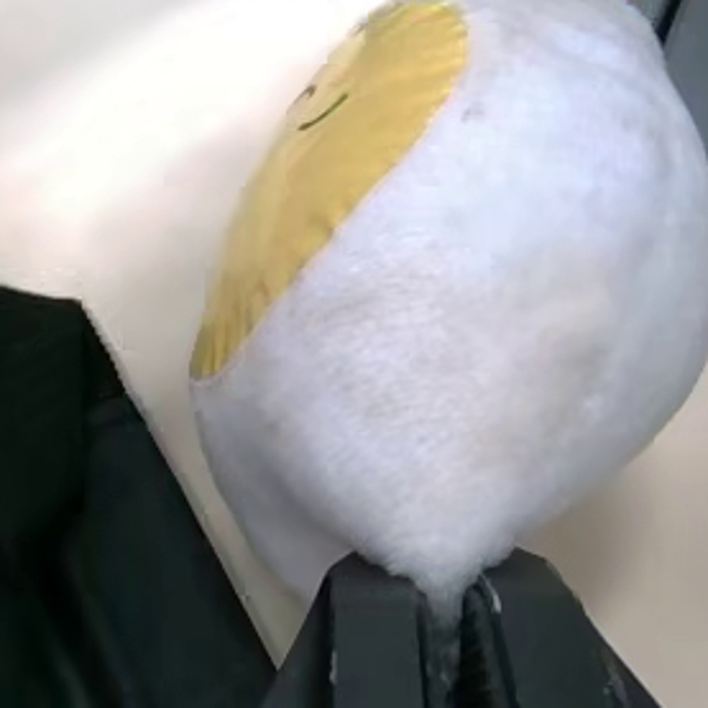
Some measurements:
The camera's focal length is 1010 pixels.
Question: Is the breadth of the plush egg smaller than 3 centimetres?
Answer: No

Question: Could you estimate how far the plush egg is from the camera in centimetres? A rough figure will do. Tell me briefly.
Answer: Maybe 9 centimetres.

